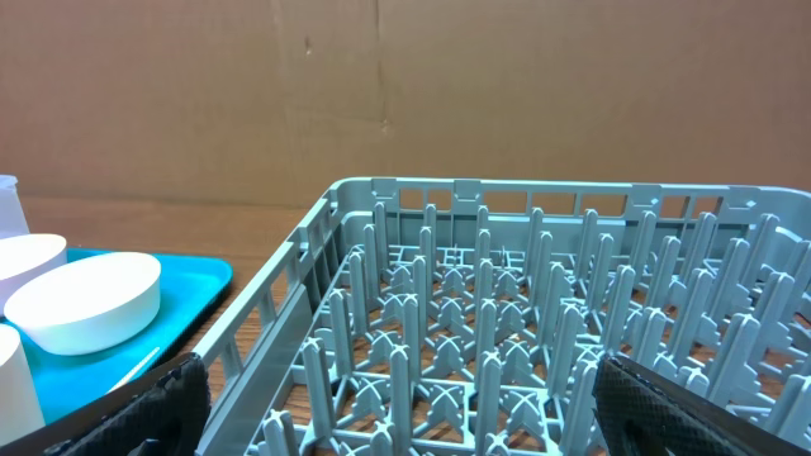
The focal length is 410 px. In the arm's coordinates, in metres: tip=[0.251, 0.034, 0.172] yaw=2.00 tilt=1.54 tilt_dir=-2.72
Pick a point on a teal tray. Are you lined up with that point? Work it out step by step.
Teal tray: at (74, 379)
Spot straight below the gripper: below the image
Error right in the image ≈ -0.279 m
Error up in the image ≈ 0.178 m
Image right, in the arm's axes = (cos(yaw), sin(yaw)) = (cos(2.00), sin(2.00)) = (-0.416, 0.909)
Image up, in the arm's axes = (-sin(yaw), cos(yaw)) = (-0.909, -0.416)
Move = error right * image right + error up * image up = -0.279 * (-0.416, 0.909) + 0.178 * (-0.909, -0.416) = (-0.046, -0.328) m
Goal = tip + move = (0.251, 0.034) + (-0.046, -0.328) = (0.205, -0.294) m
Distance to move = sqrt((-0.046)^2 + (-0.328)^2) = 0.331 m
Lined up (within 0.02 m)? 0.331 >= 0.02, so no
